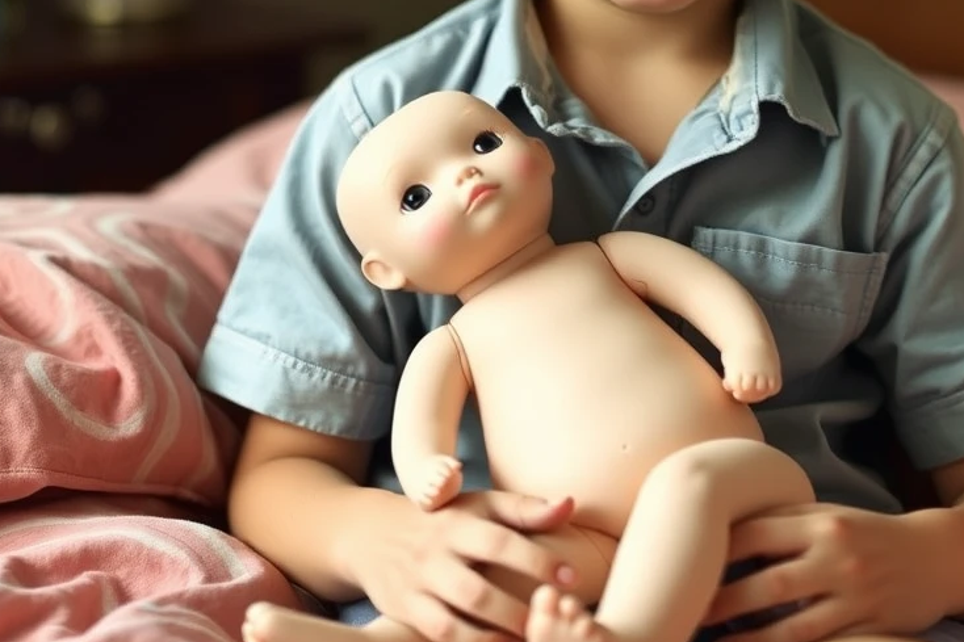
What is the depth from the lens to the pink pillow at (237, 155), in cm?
169.3
